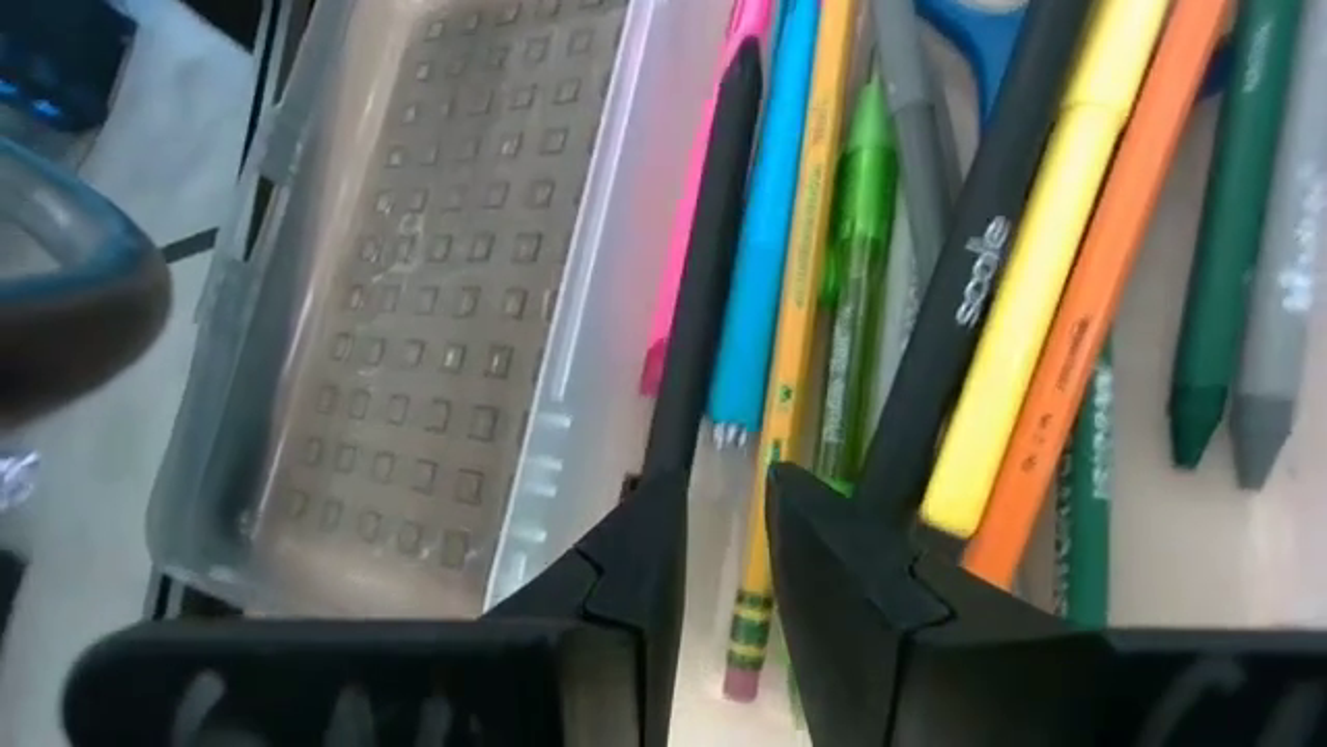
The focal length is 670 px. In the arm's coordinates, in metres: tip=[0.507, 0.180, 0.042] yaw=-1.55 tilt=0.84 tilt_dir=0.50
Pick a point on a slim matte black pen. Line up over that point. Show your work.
Slim matte black pen: at (987, 210)
Going straight down, the gripper lands at: (794, 526)
Error right in the picture ≈ 0.046 m
Error up in the picture ≈ 0.046 m
Picture right, in the arm's axes = (cos(yaw), sin(yaw)) = (cos(-1.55), sin(-1.55)) = (0.021, -1.000)
Picture up, in the arm's axes = (-sin(yaw), cos(yaw)) = (1.000, 0.021)
Move = error right · picture right + error up · picture up = 0.046 · (0.021, -1.000) + 0.046 · (1.000, 0.021) = (0.047, -0.045) m
Goal = tip + move = (0.507, 0.180) + (0.047, -0.045) = (0.554, 0.135) m
Length of the move = √(0.047² + (-0.045)²) = 0.065 m
Lined up before moving (within 0.02 m)? 0.065 ≥ 0.02, so no
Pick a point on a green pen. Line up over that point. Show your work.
Green pen: at (867, 162)
Going straight down, the gripper lands at: (794, 526)
Error right in the picture ≈ 0.026 m
Error up in the picture ≈ 0.067 m
Picture right, in the arm's axes = (cos(yaw), sin(yaw)) = (cos(-1.55), sin(-1.55)) = (0.021, -1.000)
Picture up, in the arm's axes = (-sin(yaw), cos(yaw)) = (1.000, 0.021)
Move = error right · picture right + error up · picture up = 0.026 · (0.021, -1.000) + 0.067 · (1.000, 0.021) = (0.068, -0.025) m
Goal = tip + move = (0.507, 0.180) + (0.068, -0.025) = (0.575, 0.155) m
Length of the move = √(0.068² + (-0.025)²) = 0.072 m
Lined up before moving (within 0.02 m)? 0.072 ≥ 0.02, so no
